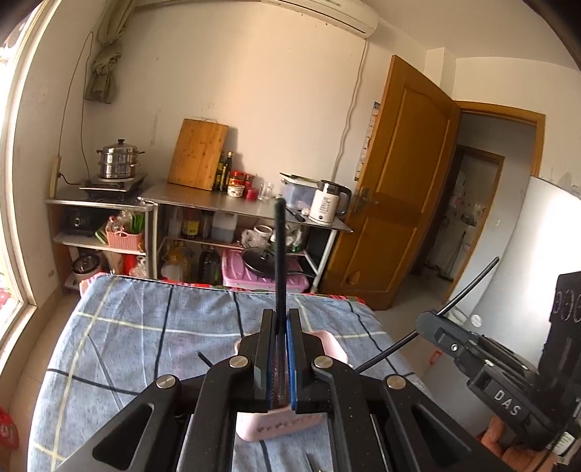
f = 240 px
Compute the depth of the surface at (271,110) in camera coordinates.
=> Approximately 142.5 centimetres.
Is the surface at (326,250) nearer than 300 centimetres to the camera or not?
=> Yes.
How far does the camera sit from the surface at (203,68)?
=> Roughly 118.3 centimetres from the viewpoint.
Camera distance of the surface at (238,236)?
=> Depth: 160.5 centimetres.
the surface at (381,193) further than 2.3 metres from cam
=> No.
